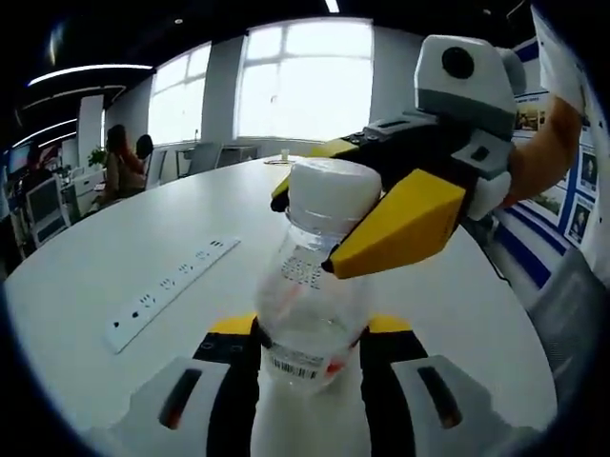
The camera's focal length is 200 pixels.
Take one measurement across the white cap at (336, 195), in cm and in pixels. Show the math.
Real size ≈ 3.1 cm
Edges: (289, 192), (378, 199)
Size in the image = sqrt((378 - 289)^2 + (199 - 192)^2) = 89 px
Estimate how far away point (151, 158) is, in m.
1.091
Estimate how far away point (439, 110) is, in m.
0.099
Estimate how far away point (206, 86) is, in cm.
221.2
